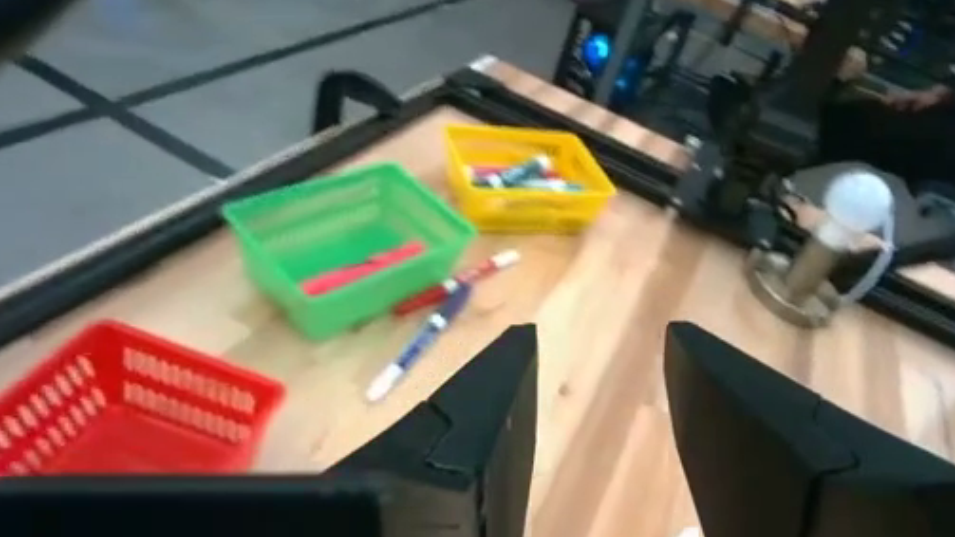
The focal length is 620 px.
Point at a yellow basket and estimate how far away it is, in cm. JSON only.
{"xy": [511, 211], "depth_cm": 57.6}
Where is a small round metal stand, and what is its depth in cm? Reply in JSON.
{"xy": [767, 266], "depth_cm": 65.3}
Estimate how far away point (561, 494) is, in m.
0.395
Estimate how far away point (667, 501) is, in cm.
41.3
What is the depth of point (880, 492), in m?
0.051
